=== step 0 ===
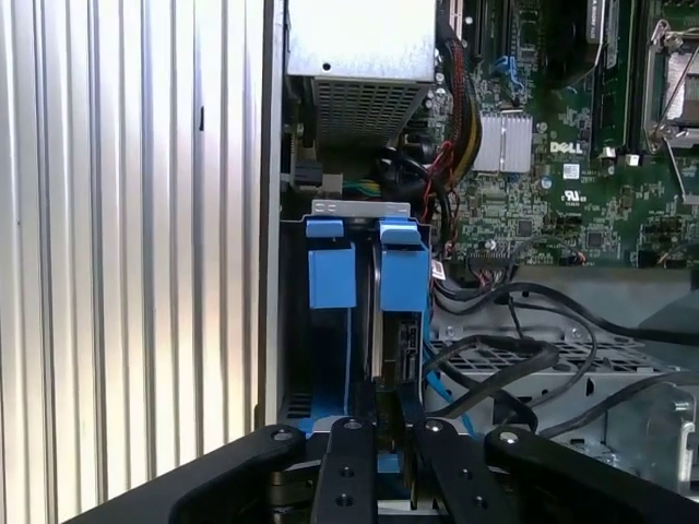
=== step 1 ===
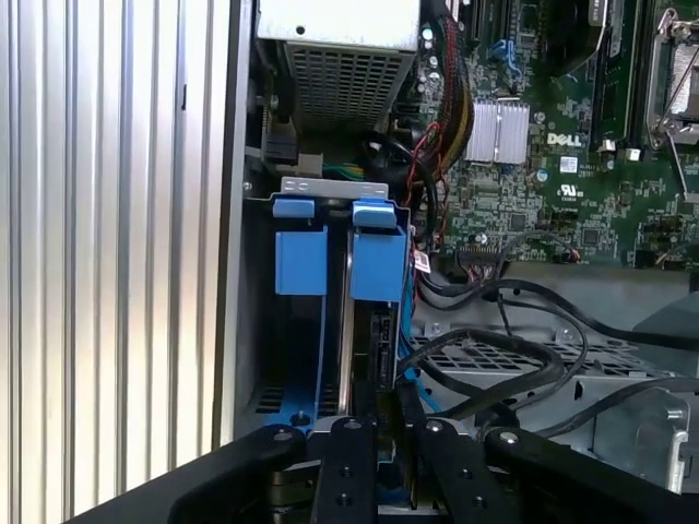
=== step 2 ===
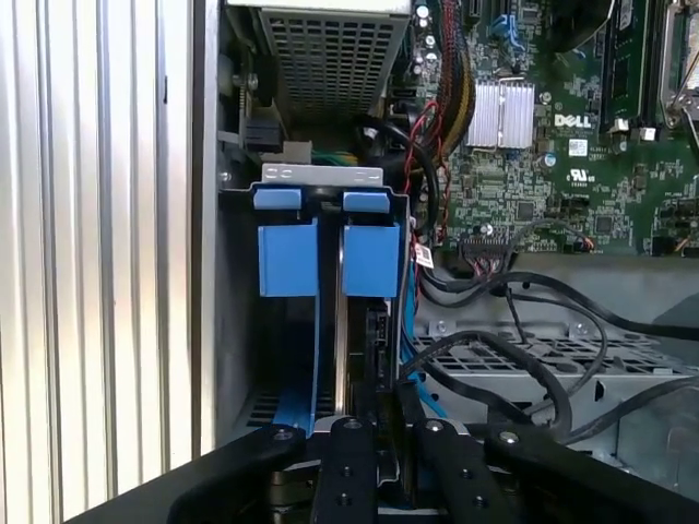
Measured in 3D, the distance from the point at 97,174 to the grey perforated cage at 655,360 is fifteen inches.
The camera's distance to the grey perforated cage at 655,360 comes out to ten inches.
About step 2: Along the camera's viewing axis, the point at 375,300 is six inches out.
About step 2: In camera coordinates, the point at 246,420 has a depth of eight inches.
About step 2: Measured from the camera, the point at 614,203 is twelve inches away.
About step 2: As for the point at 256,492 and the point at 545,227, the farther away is the point at 545,227.
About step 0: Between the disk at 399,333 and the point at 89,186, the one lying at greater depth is the point at 89,186.
